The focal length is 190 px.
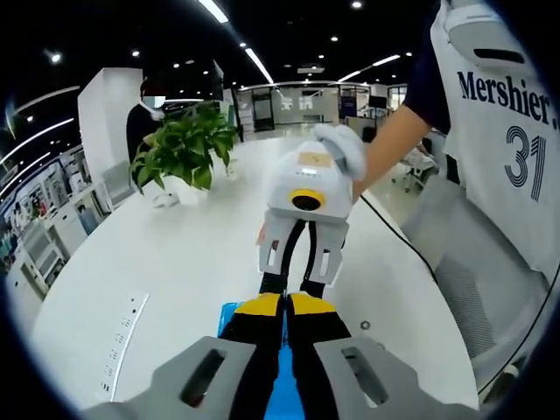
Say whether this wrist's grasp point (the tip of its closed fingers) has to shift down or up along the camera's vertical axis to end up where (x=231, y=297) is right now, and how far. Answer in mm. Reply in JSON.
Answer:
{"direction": "down", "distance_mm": 93}

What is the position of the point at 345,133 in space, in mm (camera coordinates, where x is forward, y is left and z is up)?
(145, -54, 68)

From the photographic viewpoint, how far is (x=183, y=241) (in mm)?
434

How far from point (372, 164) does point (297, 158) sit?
172mm

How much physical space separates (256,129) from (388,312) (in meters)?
6.288

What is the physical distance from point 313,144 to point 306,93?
633.7 cm

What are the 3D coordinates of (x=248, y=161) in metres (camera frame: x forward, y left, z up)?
(1.039, 0.204, 0.289)

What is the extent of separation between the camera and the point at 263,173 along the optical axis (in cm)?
81.7

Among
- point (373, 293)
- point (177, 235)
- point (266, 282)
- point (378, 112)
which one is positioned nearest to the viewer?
point (266, 282)

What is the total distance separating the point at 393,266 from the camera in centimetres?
30.5

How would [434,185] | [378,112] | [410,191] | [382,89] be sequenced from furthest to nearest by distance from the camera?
1. [382,89]
2. [378,112]
3. [410,191]
4. [434,185]

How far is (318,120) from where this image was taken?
5568 millimetres

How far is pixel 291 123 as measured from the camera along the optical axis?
18.461 feet

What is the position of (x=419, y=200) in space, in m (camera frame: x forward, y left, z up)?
(0.357, -0.330, 0.024)

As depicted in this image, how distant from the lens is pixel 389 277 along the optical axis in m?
0.284

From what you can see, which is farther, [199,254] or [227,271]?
[199,254]

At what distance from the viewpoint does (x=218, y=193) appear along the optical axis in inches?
26.49

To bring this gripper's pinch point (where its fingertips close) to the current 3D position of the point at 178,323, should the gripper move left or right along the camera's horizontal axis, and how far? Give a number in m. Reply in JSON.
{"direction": "left", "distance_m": 0.182}

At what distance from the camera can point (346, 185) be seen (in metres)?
0.147

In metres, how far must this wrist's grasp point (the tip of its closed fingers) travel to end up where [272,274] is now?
0.057

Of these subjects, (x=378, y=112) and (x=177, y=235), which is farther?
(x=378, y=112)

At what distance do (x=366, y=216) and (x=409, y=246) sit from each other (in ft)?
0.495

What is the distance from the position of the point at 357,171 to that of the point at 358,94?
22.126 ft

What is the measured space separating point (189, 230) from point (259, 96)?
6.158 metres

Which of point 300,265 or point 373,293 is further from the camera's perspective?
point 300,265

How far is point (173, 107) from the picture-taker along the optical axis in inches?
155.29

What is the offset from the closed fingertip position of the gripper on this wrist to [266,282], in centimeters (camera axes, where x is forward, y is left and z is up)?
(5.4, 2.0, -1.1)
